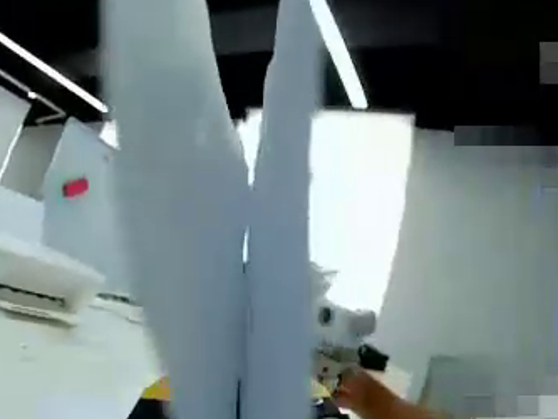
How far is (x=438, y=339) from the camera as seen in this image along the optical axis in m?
2.28

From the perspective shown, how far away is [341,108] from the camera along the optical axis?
3.19m

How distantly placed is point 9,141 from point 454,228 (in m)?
6.02

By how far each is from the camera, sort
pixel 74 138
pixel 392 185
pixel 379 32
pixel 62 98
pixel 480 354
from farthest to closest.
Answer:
pixel 62 98, pixel 392 185, pixel 379 32, pixel 480 354, pixel 74 138

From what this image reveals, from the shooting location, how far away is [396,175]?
281.7 centimetres

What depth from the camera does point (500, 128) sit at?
259.7 centimetres

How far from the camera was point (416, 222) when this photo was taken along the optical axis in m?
2.62

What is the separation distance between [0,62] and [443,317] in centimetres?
634.0

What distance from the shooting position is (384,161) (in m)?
2.89

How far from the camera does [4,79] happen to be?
411.9 cm

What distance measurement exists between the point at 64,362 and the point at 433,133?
9.823 feet

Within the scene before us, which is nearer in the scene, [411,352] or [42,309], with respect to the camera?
[42,309]

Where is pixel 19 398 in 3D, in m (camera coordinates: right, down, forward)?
(-0.331, 0.258, 0.324)

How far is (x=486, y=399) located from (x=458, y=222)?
1.35 m

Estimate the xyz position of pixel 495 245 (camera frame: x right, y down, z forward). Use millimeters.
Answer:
(1652, 274, 2311)

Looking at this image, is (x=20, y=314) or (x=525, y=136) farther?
(x=525, y=136)

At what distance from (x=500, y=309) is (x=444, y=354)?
0.52 m

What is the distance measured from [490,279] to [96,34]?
170.36 inches

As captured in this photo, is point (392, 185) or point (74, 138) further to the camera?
point (392, 185)

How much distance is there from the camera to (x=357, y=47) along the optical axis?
2.67 m

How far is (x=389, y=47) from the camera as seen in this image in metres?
2.57

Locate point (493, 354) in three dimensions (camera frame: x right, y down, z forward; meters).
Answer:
(1.589, 1.029, 2.059)

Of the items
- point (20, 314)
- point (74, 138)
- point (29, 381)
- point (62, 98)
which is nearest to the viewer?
point (29, 381)
